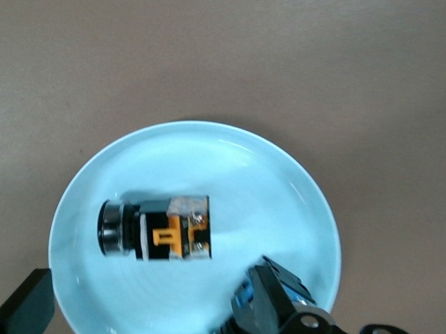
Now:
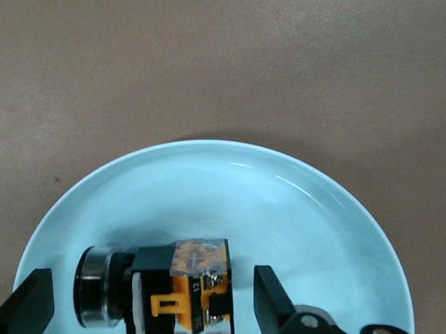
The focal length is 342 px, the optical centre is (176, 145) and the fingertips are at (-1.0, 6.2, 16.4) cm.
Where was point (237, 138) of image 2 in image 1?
[217, 120]
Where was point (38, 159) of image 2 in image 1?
[66, 135]
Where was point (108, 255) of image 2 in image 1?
[121, 205]
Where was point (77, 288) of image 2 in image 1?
[100, 228]
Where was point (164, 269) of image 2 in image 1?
[162, 212]
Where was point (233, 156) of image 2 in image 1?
[214, 134]
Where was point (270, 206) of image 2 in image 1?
[242, 172]
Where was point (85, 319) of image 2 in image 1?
[106, 249]
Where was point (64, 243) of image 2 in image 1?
[87, 201]
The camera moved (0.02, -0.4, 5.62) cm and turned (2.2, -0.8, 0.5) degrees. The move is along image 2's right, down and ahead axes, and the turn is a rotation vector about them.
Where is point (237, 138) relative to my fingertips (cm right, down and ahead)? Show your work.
In image 1: (217, 120)
Lens distortion: small
Corrected for the turn = (217, 120) rotated by (-2.2, 0.8, -0.5) degrees = (222, 133)
Parallax in x = 222 - 237 = -15 px
Pixels from centre = 222 - 176 = 46 px
Depth = (focal length * move right - pixels from centre * move ahead) / parallax = (342 * 0.02 - 46 * 5.62) / (-15) = (6.84 - 258.52) / (-15) = -251.68 / (-15) = 16.8 cm
Right of the camera = (x - centre x) * depth / focal length = (237 - 176) * 16.8 / 342 = 3.0 cm
Down from the camera = (y - centre y) * depth / focal length = (138 - 145) * 16.8 / 342 = -0.3 cm
From the fingertips = (right, down, depth) - fingertips = (3.0, -0.3, 16.8) - (-1.0, 6.2, 16.4) = (4.0, -6.5, 0.4) cm
Between the fingers? no
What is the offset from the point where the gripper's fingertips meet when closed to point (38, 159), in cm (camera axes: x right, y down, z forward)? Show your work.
In image 1: (66, 135)
Lens distortion: small
Corrected for the turn = (66, 135) rotated by (-2.2, 0.8, -0.5) degrees = (71, 149)
Parallax in x = 71 - 38 = 33 px
Pixels from centre = 71 - 176 = -105 px
Depth = (focal length * move right - pixels from centre * move ahead) / parallax = (342 * 0.02 - (-105) * 5.62) / 33 = (6.84 - (-590.1)) / 33 = 596.94 / 33 = 18.1 cm
Right of the camera = (x - centre x) * depth / focal length = (38 - 176) * 18.1 / 342 = -7.3 cm
Down from the camera = (y - centre y) * depth / focal length = (159 - 145) * 18.1 / 342 = 0.7 cm
From the fingertips = (right, down, depth) - fingertips = (-7.3, 0.7, 18.1) - (-1.0, 6.2, 16.4) = (-6.3, -5.5, 1.7) cm
Between the fingers? no
